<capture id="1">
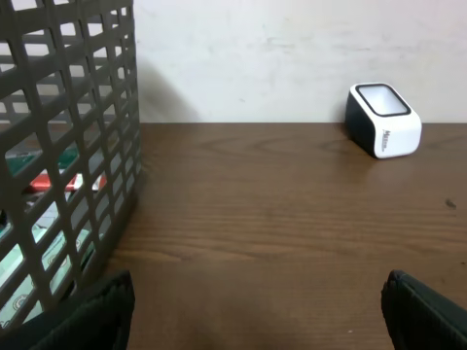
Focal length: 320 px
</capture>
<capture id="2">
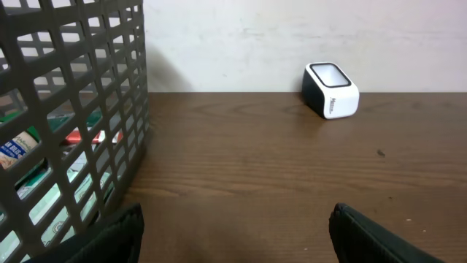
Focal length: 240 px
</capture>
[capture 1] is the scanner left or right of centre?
right
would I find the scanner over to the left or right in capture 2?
right
